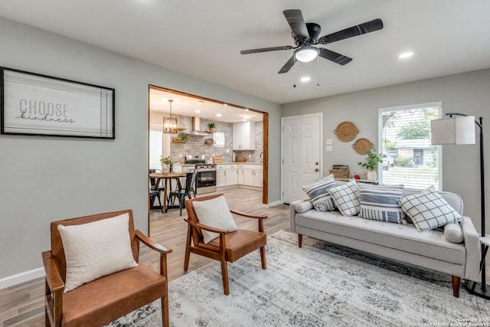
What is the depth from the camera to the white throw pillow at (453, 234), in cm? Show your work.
Opposite edges: (453, 223), (453, 243)
True size across the view ≈ 18.3 cm
Size in pixels = 243 − 223 = 20 px
Focal length ≈ 230 px
Distance from the camera = focal length × true size ÷ size in pixels = 230 × 18.3 ÷ 20 = 210.4 cm
